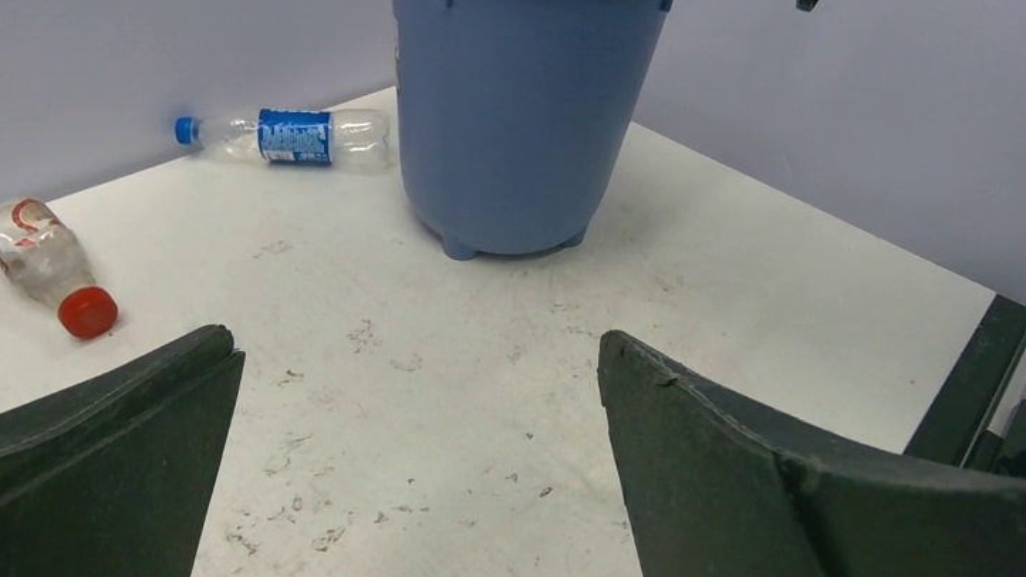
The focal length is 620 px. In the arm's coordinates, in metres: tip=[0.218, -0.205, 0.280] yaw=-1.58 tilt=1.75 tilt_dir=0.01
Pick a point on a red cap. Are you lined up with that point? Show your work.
Red cap: at (90, 306)
Spot straight below the gripper: below the picture
Gap right in the picture ≈ -0.253 m
Gap up in the picture ≈ 0.240 m
Picture right, in the arm's axes = (cos(yaw), sin(yaw)) = (cos(-1.58), sin(-1.58)) = (-0.009, -1.000)
Picture up, in the arm's axes = (-sin(yaw), cos(yaw)) = (1.000, -0.009)
Move = gap right × picture right + gap up × picture up = -0.253 × (-0.009, -1.000) + 0.240 × (1.000, -0.009) = (0.242, 0.251) m
Target = tip + move = (0.218, -0.205) + (0.242, 0.251) = (0.460, 0.046) m
Distance to move = √(0.242² + 0.251²) = 0.349 m
Lined up (within 0.02 m)? 0.349 ≥ 0.02, so no
